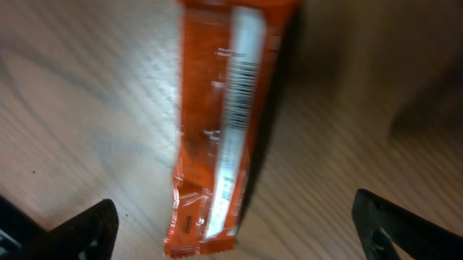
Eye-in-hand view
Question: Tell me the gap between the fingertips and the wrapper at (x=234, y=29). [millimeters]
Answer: 75

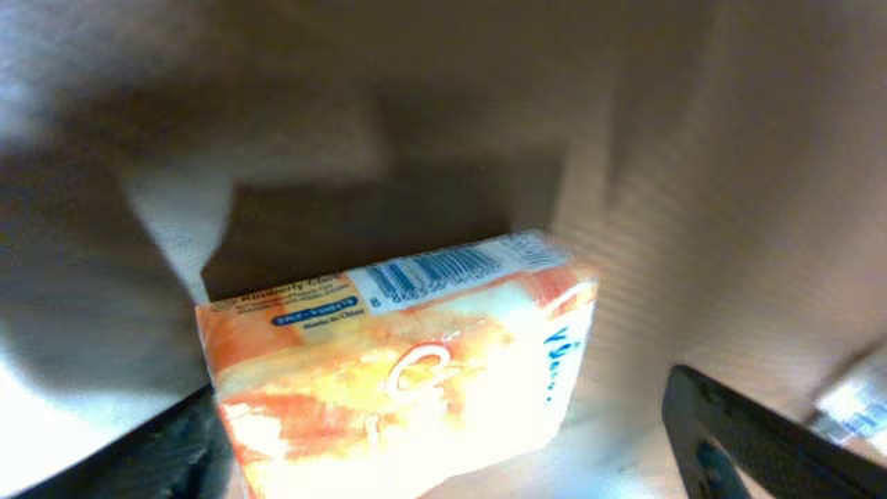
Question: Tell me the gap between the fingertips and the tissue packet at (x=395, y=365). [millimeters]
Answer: 24

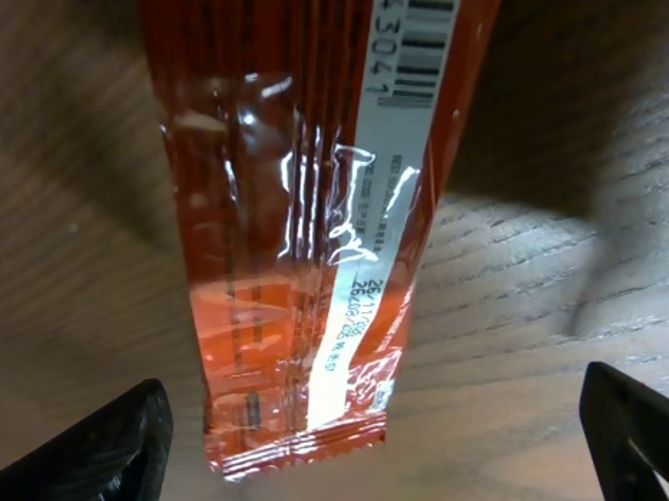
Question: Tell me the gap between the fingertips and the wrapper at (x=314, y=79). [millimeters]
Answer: 66

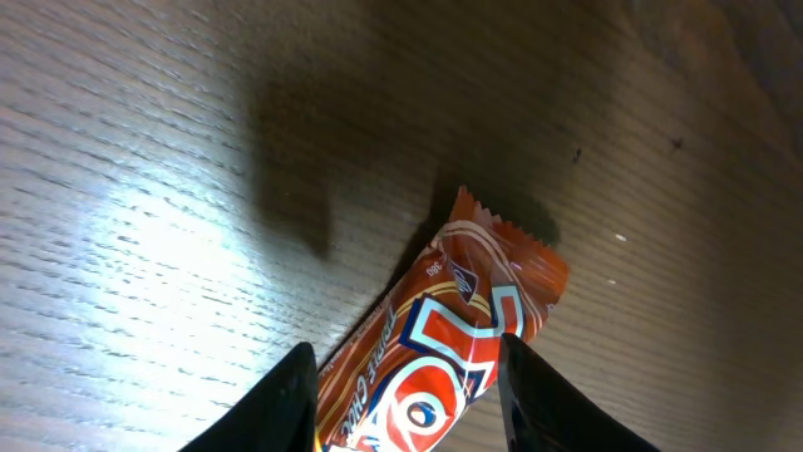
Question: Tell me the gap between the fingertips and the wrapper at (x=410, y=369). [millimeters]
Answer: 17

